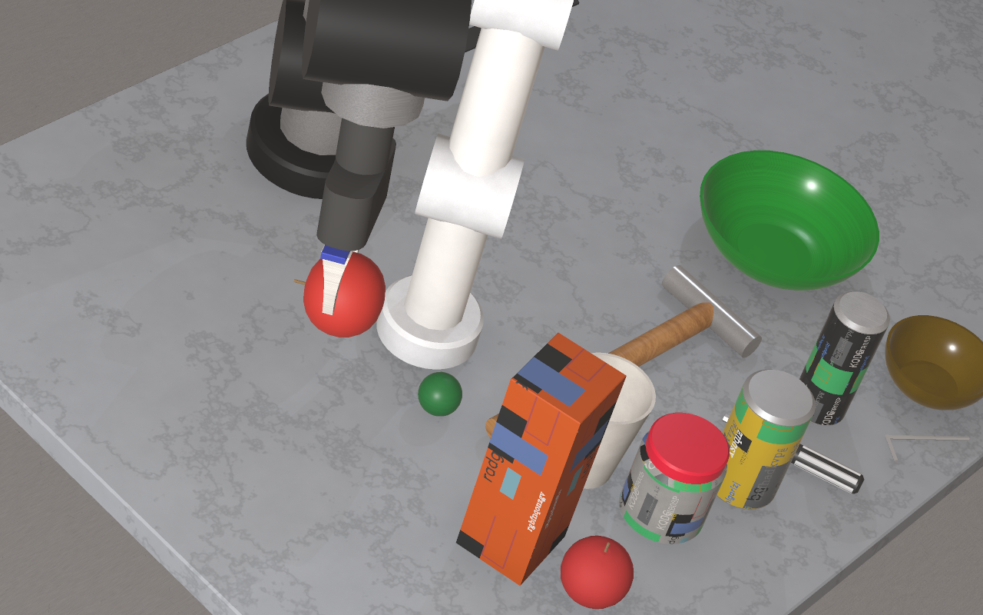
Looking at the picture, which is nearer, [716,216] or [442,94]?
[442,94]

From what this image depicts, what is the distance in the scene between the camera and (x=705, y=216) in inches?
91.76

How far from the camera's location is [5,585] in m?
2.99

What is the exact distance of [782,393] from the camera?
6.838 feet

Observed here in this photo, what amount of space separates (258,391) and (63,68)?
169.6cm

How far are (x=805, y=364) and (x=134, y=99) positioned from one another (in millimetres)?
704

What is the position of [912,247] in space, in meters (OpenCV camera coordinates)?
(0.433, -0.062, 2.456)

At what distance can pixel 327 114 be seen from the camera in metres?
2.26

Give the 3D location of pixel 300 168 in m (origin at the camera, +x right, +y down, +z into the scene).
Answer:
(-0.182, -0.132, 2.282)

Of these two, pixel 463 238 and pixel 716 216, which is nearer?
pixel 463 238

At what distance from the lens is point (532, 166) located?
2.41 meters

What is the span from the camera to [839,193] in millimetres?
2421

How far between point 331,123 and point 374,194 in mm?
419

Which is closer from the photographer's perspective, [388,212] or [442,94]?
[442,94]

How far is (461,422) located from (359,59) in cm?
46.9

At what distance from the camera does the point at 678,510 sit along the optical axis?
2057 millimetres

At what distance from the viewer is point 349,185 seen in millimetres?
1870

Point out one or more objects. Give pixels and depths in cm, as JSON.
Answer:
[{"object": "jar", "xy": [674, 478], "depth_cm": 203.6}, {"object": "screwdriver", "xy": [825, 467], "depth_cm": 218.0}]
